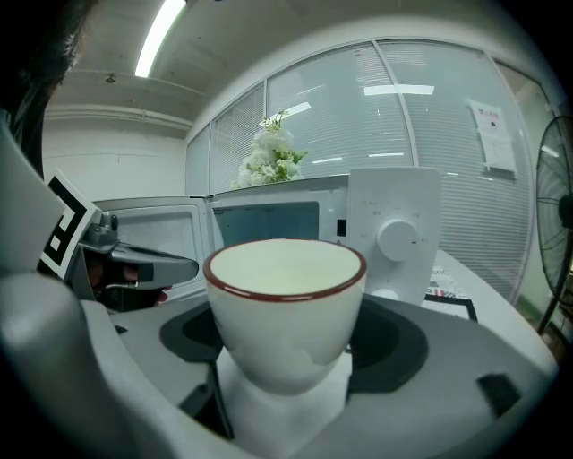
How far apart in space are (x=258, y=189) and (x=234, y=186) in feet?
0.362

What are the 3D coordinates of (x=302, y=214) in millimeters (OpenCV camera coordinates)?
(55, -47, 475)

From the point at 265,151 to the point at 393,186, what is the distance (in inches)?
8.47

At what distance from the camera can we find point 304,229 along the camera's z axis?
0.477 metres

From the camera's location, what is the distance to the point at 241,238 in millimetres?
426

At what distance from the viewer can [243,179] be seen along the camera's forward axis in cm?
26.1

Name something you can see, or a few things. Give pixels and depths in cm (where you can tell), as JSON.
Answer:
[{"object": "control knob", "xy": [396, 238], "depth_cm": 10.1}, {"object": "cup", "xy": [285, 295]}]

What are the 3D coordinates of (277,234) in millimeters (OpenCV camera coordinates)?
(-34, 26, 538)

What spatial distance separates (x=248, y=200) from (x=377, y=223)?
216mm

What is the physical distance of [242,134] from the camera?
4.037 ft

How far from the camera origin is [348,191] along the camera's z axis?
0.443 ft

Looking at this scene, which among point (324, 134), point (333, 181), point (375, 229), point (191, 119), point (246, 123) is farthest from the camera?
point (191, 119)

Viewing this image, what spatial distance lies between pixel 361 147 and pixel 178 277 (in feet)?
3.202

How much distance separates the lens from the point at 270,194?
0.730ft

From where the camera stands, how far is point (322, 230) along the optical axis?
0.610 ft

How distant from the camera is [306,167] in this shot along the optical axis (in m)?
0.902

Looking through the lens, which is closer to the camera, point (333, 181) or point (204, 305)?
point (204, 305)
